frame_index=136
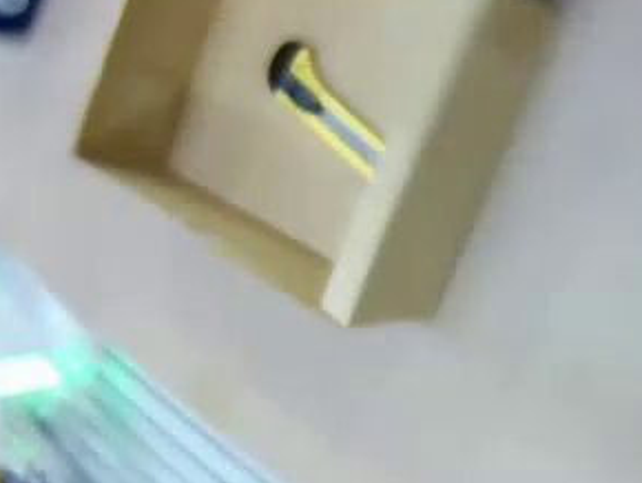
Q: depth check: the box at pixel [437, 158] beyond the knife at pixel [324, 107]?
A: no
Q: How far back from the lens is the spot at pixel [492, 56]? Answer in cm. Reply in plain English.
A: Maybe 36.5 cm.
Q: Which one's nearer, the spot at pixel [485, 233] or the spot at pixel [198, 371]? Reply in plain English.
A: The spot at pixel [485, 233].
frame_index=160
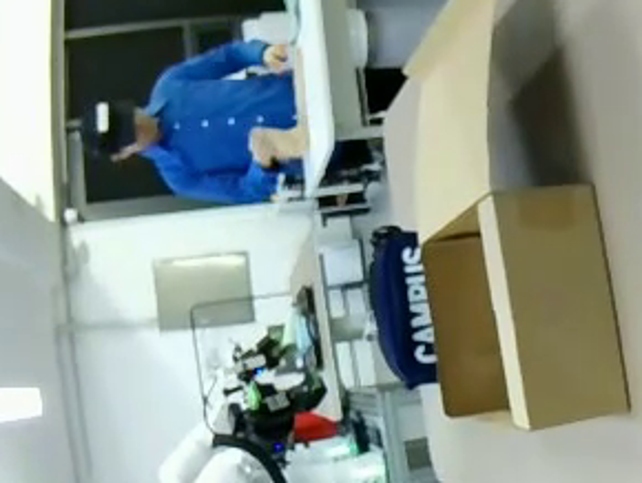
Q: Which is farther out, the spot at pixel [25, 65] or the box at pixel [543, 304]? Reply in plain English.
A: I'd go with the spot at pixel [25, 65].
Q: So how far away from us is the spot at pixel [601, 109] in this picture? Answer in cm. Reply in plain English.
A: Around 57.6 cm.
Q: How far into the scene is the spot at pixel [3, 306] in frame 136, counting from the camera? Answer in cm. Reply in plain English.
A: Close to 85.8 cm.
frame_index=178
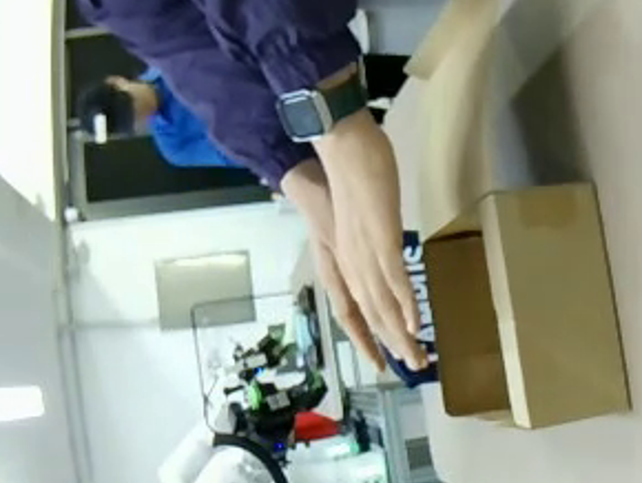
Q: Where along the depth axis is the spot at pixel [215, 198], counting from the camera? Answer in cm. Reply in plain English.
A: About 665.8 cm from the camera.
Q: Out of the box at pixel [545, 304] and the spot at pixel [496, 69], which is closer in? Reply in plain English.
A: The box at pixel [545, 304] is nearer.
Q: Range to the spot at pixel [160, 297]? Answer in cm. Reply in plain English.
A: About 649.8 cm.
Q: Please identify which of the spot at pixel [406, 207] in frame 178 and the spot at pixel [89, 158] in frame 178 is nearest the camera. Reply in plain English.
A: The spot at pixel [406, 207] in frame 178 is in front.
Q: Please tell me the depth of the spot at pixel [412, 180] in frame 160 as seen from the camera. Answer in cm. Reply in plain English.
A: Roughly 118.5 cm from the viewpoint.
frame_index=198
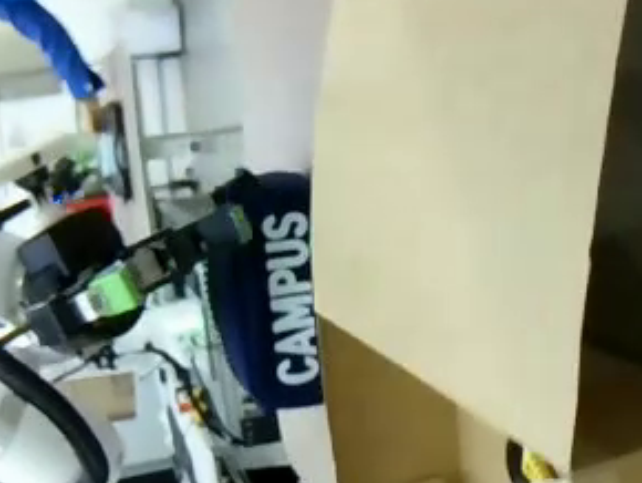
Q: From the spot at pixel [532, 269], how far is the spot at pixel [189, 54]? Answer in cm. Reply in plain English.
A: Roughly 555.7 cm in a straight line.
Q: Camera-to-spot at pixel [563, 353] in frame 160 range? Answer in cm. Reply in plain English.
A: 57.5 cm.
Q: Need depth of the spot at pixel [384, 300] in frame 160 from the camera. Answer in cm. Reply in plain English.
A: Around 105.5 cm.
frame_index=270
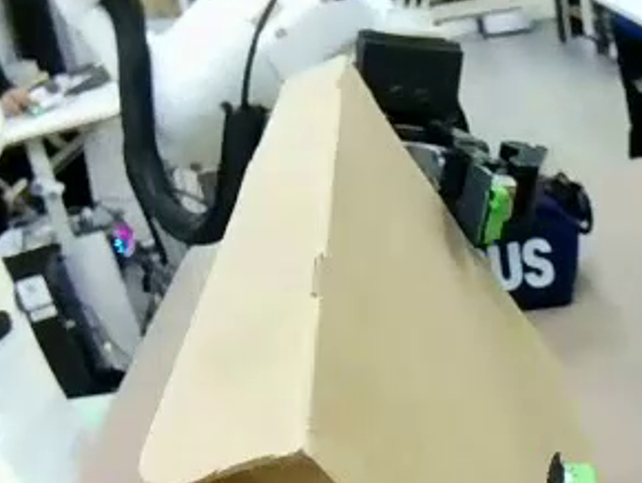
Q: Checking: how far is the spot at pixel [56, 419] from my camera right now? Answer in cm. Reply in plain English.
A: About 74.3 cm.
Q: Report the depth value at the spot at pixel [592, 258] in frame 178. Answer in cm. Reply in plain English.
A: The spot at pixel [592, 258] in frame 178 sits about 58.9 cm away.
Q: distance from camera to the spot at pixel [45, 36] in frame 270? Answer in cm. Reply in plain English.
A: It's roughly 554.8 cm from the lens.
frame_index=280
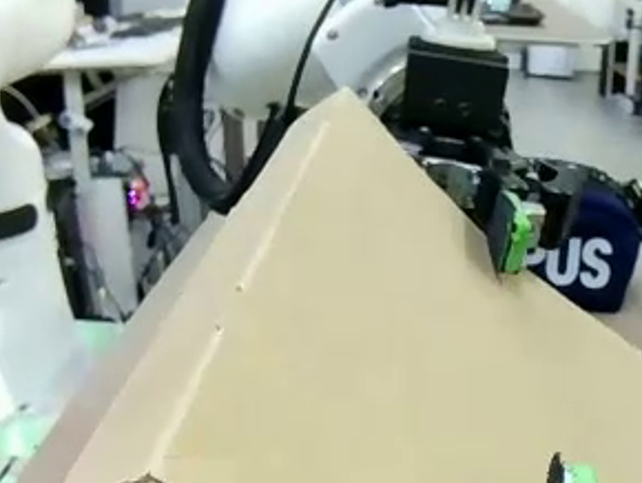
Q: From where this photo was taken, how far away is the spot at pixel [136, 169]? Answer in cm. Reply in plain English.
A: The spot at pixel [136, 169] sits about 245.2 cm away.
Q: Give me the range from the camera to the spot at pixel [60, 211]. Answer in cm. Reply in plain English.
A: The camera is 198.9 cm from the spot at pixel [60, 211].
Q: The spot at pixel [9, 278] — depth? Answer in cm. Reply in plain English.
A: That's 66.5 cm.
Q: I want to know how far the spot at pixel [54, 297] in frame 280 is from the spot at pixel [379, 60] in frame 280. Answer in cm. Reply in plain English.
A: Somewhere around 40.6 cm.
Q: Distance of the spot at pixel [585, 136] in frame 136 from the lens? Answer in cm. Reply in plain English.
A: 39.7 cm, roughly.
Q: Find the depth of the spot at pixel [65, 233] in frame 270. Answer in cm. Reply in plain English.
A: Around 220.7 cm.
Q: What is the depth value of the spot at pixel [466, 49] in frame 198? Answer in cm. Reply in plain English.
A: Roughly 28.9 cm.
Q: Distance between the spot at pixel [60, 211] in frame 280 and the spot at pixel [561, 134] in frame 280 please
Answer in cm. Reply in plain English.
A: My estimate is 286.4 cm.
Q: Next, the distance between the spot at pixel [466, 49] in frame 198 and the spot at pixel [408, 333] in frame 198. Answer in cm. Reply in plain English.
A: 11.9 cm or so.
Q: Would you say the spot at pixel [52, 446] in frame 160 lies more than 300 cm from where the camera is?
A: yes
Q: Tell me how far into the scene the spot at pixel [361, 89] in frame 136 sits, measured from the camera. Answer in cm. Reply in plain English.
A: About 47.7 cm.
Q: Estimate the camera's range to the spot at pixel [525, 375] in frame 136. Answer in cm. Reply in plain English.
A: That's 41.4 cm.
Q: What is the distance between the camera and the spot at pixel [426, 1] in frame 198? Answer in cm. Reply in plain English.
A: The camera is 31.7 cm from the spot at pixel [426, 1] in frame 198.
